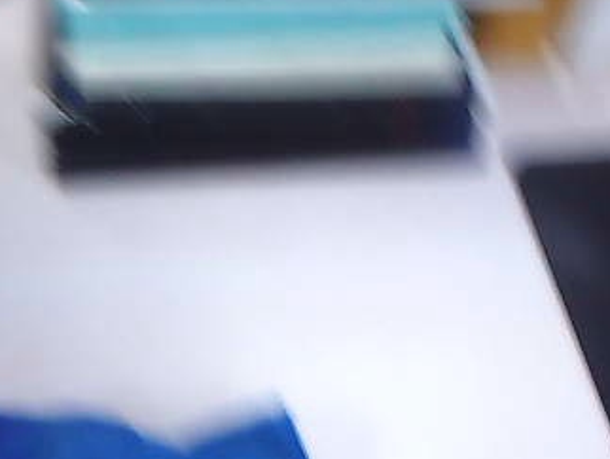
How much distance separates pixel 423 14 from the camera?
55.2cm

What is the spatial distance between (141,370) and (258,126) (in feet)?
0.565

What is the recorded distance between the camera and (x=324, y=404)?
500mm

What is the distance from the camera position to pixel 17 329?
1.677 feet

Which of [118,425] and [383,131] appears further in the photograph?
[383,131]

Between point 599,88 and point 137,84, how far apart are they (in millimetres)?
358

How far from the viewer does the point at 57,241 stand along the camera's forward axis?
0.546m

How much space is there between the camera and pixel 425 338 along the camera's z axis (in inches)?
20.82

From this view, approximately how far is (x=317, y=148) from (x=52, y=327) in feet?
0.657

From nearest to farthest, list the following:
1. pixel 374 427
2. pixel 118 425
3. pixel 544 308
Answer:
pixel 118 425, pixel 374 427, pixel 544 308

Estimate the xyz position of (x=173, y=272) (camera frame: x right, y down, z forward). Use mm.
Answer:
(-81, 26, 540)

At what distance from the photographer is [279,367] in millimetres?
511

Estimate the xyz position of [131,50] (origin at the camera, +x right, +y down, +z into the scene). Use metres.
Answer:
(-0.109, -0.112, 0.536)

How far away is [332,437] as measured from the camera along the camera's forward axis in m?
0.489

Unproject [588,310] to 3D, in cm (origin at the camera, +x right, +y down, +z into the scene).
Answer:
(17.9, 5.0, 54.7)

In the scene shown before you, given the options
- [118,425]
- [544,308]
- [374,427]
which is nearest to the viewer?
[118,425]

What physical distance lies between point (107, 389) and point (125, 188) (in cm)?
14.0

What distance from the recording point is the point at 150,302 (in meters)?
0.527

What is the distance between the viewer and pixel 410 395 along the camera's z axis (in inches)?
19.96

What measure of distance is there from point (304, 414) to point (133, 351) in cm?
10.5

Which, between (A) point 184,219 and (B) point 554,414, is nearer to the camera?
(B) point 554,414

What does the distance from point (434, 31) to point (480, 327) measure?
19.4cm

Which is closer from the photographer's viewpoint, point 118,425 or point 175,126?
point 118,425
